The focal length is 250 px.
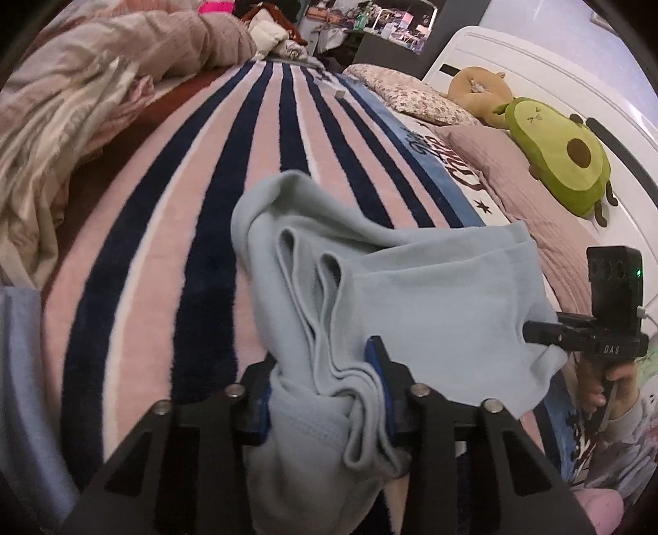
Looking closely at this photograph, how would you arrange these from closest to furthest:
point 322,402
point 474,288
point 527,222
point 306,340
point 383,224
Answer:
point 322,402
point 306,340
point 474,288
point 383,224
point 527,222

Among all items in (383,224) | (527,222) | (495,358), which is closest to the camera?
(495,358)

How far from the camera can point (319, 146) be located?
300mm

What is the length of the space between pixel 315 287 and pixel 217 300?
5.8 centimetres

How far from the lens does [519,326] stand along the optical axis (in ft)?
0.520

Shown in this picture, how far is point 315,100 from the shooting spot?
459mm

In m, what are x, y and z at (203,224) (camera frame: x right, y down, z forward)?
(-0.089, -0.038, 0.164)

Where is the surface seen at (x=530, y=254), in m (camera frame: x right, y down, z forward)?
(0.185, -0.020, 0.172)

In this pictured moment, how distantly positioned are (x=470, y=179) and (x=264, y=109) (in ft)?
1.340

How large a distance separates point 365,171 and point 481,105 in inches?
30.57

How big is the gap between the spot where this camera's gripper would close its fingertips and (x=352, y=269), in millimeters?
45

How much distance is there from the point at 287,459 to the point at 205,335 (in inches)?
3.09

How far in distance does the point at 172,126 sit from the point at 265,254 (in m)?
0.286

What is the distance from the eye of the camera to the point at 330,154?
0.292 metres

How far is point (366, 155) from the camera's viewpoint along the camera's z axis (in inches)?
12.83

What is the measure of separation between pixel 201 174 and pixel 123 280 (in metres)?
0.126

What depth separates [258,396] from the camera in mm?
76

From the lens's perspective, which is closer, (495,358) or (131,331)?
(131,331)

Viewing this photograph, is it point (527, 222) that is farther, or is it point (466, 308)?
point (527, 222)

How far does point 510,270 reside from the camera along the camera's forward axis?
17.4cm

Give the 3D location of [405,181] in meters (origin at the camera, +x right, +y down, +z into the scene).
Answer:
(0.105, -0.126, 0.309)

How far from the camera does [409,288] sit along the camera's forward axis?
6.06 inches

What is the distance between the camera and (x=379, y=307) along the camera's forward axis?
0.143 m

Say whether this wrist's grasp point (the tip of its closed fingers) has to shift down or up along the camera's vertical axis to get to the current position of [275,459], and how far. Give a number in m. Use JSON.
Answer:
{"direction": "down", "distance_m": 0.027}

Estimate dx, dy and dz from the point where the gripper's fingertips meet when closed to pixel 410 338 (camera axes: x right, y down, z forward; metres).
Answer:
(0.050, 0.002, 0.009)

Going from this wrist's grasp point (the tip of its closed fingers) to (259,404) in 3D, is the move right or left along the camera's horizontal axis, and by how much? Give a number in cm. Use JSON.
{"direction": "left", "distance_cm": 2.2}

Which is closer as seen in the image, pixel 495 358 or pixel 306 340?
pixel 306 340
